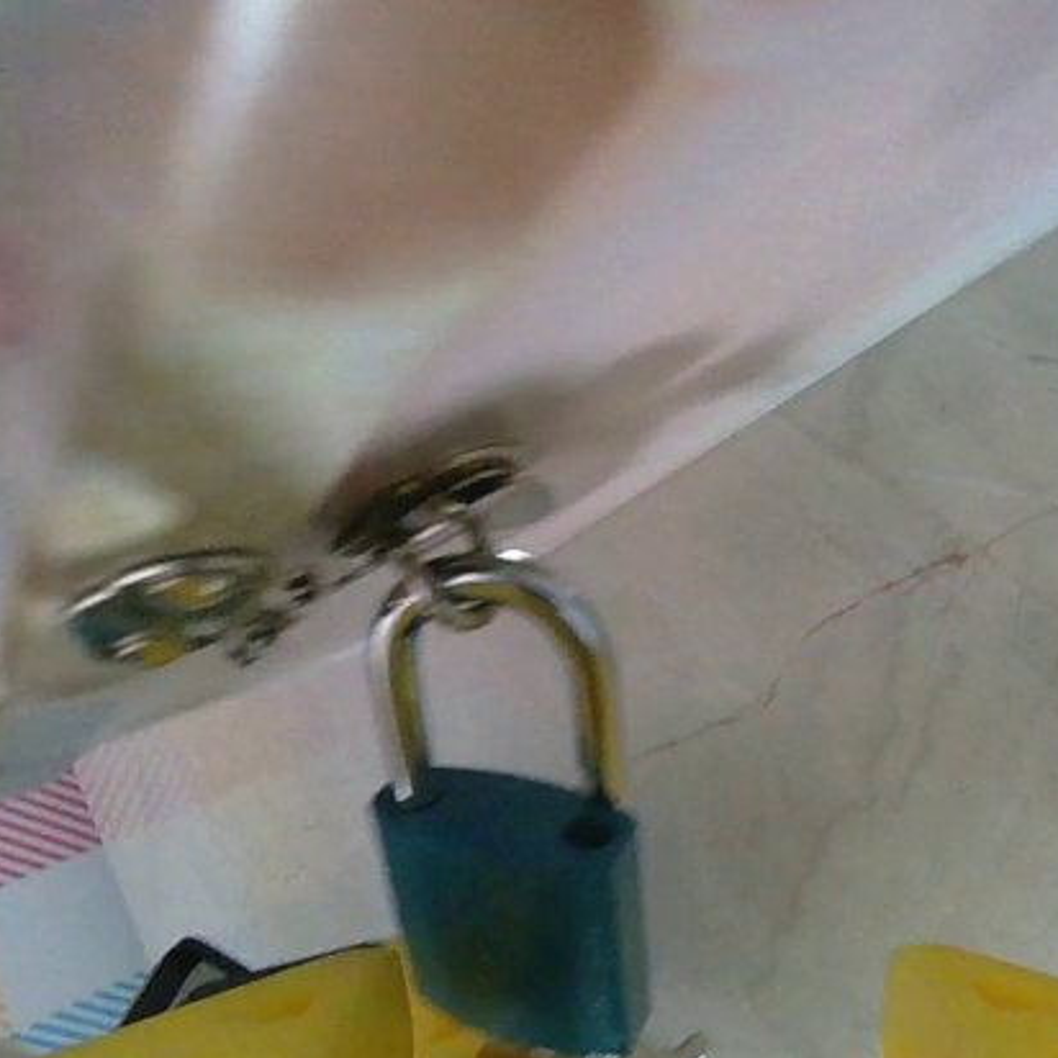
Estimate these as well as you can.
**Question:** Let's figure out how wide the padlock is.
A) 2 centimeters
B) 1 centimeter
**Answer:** A

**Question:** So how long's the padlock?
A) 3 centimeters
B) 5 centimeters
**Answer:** B

